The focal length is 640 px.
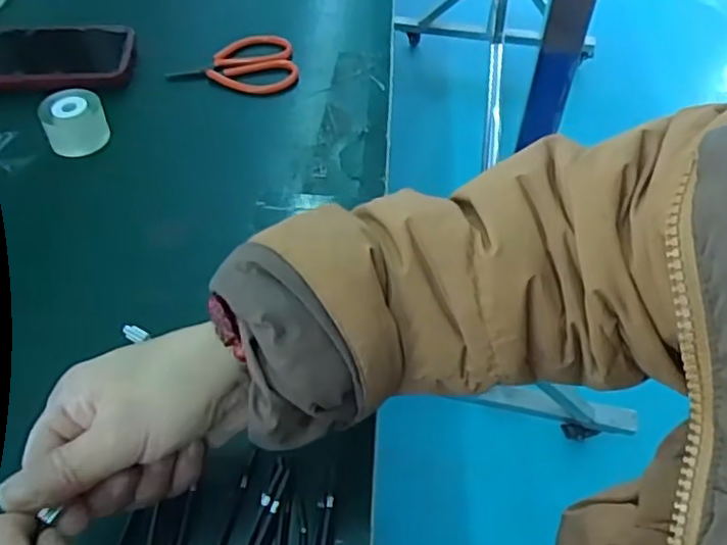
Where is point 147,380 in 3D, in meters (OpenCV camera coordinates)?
(-0.095, 0.047, 0.280)

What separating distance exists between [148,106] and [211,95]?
0.183ft

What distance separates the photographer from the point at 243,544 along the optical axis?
0.336 metres

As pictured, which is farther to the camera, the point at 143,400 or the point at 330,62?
the point at 330,62

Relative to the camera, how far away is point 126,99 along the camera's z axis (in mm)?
565

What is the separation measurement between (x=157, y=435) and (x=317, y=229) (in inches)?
4.51

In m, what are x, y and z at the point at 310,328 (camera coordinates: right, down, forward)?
(-0.022, 0.023, 0.268)

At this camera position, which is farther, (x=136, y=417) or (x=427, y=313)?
(x=427, y=313)

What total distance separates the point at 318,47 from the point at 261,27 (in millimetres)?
61

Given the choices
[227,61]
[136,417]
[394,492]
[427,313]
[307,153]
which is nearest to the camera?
[136,417]

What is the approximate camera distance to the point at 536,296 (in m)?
0.297

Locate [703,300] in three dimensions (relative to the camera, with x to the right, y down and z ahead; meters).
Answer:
(0.097, 0.008, 0.183)

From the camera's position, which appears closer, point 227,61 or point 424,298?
point 424,298

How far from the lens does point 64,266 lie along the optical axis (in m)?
0.465

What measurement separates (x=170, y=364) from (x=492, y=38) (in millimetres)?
1753

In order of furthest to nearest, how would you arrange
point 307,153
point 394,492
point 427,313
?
point 394,492 > point 307,153 > point 427,313

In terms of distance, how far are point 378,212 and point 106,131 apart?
0.303 metres

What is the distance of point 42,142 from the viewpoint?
514mm

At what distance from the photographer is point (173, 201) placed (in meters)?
0.497

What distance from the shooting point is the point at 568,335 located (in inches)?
12.26

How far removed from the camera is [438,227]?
0.304 metres

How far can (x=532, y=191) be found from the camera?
1.017 feet

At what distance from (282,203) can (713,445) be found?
0.362 metres
